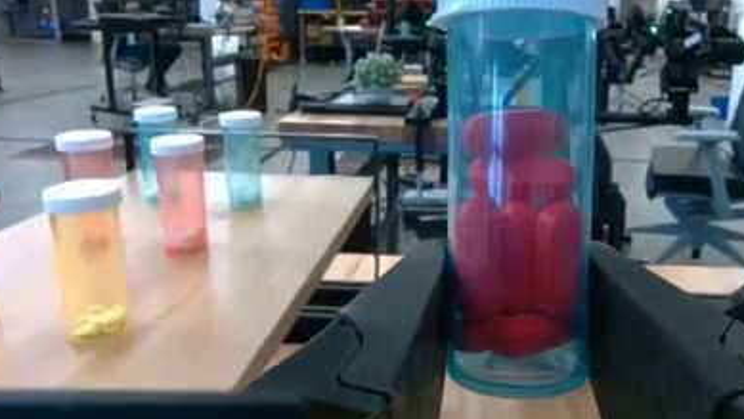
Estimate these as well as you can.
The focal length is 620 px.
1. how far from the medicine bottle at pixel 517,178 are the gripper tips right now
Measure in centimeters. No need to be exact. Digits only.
2
